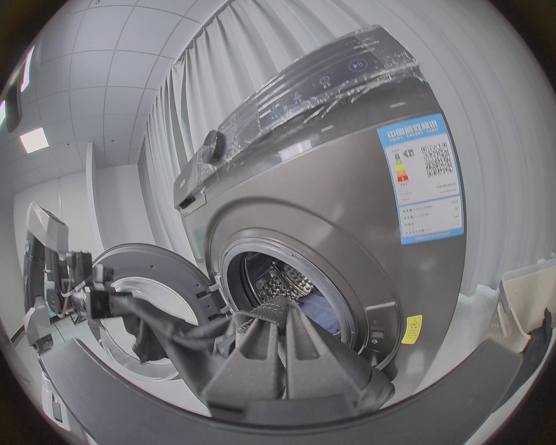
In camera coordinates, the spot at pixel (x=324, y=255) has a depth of 7.3 inches.
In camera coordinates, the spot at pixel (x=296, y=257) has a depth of 8.1 inches.
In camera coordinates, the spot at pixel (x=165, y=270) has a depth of 12.4 inches.
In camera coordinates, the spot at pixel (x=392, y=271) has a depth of 5.2 inches.
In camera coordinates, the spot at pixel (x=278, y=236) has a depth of 8.9 inches.
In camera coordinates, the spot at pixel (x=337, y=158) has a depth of 5.4 inches.
